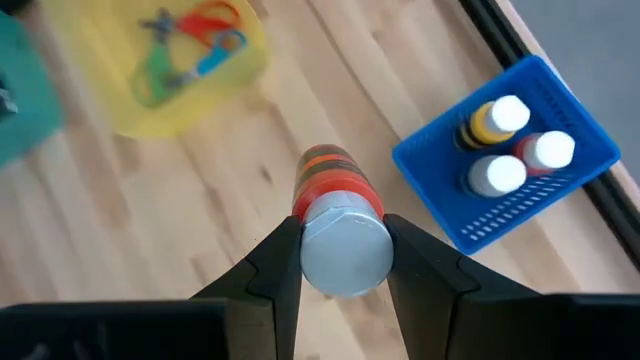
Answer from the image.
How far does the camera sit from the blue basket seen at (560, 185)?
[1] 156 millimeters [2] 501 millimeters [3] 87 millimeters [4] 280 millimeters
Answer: 4
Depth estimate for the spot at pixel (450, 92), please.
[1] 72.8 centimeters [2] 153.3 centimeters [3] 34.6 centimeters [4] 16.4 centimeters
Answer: 3
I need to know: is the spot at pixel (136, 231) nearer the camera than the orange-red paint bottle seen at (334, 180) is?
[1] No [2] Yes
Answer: 1
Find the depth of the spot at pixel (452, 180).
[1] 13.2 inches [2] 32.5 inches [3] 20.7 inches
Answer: 1
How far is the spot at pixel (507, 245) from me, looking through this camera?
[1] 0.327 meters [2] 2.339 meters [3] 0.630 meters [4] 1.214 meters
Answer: 1
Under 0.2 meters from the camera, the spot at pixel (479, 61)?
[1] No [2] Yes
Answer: 1
